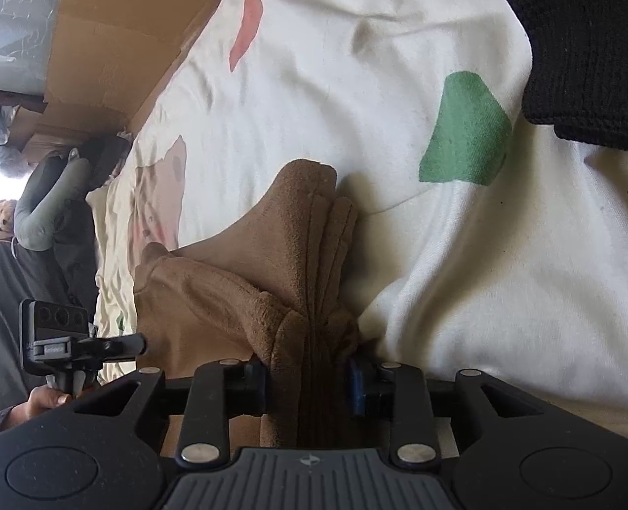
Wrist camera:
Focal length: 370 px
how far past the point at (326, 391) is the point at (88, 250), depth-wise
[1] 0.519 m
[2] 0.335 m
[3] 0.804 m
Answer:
[1]
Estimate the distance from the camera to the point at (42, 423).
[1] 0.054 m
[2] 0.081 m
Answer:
[1]
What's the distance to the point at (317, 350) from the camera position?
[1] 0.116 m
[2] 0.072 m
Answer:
[1]
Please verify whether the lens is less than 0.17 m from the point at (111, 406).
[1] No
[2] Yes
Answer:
[2]
